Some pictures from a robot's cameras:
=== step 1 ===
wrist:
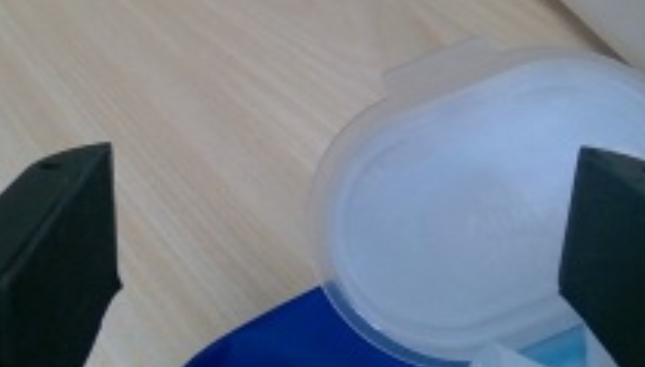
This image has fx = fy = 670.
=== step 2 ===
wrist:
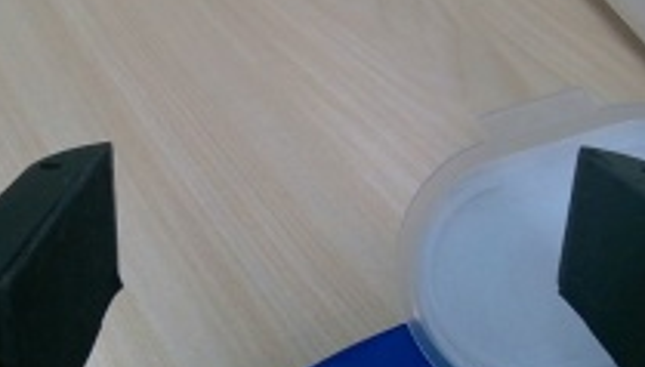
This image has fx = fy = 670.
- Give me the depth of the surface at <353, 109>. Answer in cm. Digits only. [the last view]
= 23.3
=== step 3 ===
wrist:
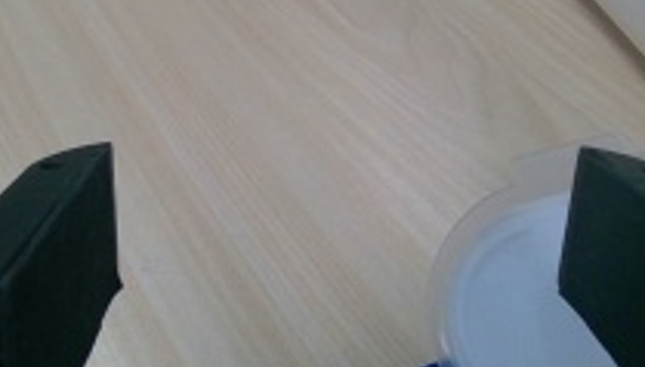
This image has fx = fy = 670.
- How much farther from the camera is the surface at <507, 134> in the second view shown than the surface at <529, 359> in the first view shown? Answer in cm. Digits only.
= 2.5
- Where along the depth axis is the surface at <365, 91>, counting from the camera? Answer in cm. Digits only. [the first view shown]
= 22.6
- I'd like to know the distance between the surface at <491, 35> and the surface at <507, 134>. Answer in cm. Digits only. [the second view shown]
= 9.6
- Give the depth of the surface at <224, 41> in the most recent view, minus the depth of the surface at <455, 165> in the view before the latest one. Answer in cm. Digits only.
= 10.8
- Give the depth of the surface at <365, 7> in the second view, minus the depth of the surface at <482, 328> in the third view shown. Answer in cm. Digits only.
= 10.1
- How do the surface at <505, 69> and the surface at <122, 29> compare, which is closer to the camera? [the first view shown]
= surface at <505, 69>
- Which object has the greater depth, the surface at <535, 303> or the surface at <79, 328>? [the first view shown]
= surface at <535, 303>
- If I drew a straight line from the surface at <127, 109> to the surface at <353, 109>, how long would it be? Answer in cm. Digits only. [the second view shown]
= 8.1
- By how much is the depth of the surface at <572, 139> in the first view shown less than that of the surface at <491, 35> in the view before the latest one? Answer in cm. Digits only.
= 9.2
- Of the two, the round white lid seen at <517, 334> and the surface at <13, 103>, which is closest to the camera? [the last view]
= round white lid seen at <517, 334>
